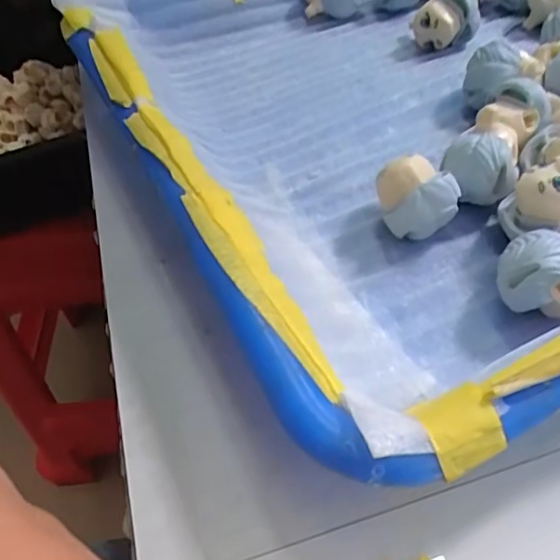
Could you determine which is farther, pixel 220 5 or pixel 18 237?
pixel 18 237

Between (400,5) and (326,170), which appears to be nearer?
(326,170)

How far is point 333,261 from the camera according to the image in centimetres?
17.3

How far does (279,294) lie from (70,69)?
50.8cm

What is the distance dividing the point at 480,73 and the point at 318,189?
7.7 centimetres

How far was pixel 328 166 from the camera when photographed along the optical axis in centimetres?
20.4

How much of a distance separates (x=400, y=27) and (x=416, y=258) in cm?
14.3

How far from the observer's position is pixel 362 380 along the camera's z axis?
0.144m

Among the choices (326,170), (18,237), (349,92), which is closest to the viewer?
(326,170)

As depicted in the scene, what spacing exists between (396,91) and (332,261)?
0.094 meters

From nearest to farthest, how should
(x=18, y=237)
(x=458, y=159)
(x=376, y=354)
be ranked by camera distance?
(x=376, y=354) → (x=458, y=159) → (x=18, y=237)

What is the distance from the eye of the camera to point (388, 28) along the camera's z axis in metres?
0.264

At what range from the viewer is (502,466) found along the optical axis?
0.132 metres

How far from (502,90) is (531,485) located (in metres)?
0.134

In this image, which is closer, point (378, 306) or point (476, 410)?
point (476, 410)

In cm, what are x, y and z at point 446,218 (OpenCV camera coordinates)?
(5.1, -1.9, 16.6)

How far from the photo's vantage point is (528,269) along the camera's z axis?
0.468ft

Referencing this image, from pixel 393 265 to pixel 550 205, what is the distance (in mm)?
48

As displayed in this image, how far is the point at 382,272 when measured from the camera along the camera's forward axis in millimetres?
170

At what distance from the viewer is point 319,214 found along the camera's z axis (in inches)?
7.37

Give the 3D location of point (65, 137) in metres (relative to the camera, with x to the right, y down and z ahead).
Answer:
(-0.196, -0.131, 0.521)

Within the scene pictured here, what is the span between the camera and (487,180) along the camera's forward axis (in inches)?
6.74

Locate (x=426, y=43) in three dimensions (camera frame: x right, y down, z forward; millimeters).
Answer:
(65, -105, 243)
